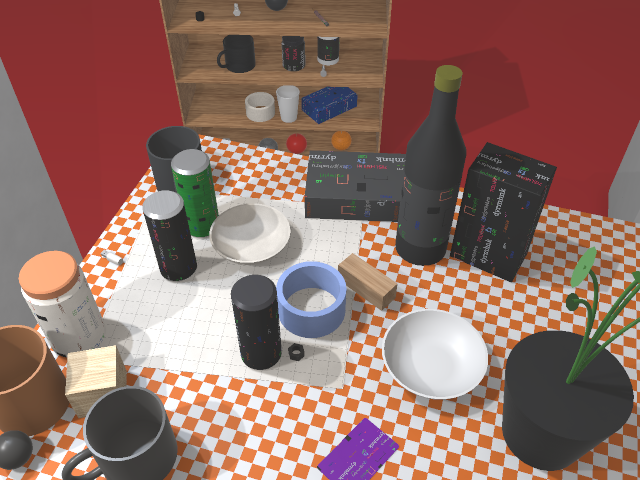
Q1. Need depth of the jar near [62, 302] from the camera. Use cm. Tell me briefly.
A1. Relative to the camera, the jar near [62, 302] sits at a depth of 77.9cm.

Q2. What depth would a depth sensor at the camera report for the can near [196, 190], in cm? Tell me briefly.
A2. Measured from the camera, the can near [196, 190] is 92.9cm away.

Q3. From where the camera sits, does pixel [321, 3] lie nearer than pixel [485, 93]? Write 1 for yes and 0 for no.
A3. 1

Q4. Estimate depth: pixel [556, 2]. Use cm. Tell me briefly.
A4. Along the camera's viewing axis, pixel [556, 2] is 294.7cm out.

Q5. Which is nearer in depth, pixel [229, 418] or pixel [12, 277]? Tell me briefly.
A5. Between pixel [229, 418] and pixel [12, 277], the one more in the foreground is pixel [229, 418].

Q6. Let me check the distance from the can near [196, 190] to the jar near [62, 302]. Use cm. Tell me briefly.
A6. A straight line from the can near [196, 190] to the jar near [62, 302] would be 24.3cm long.

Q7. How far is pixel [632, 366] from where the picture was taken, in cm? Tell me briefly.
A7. Seen from the camera, pixel [632, 366] lies at a depth of 85.4cm.

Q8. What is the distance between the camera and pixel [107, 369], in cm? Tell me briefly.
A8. The camera sees pixel [107, 369] at a depth of 78.8cm.

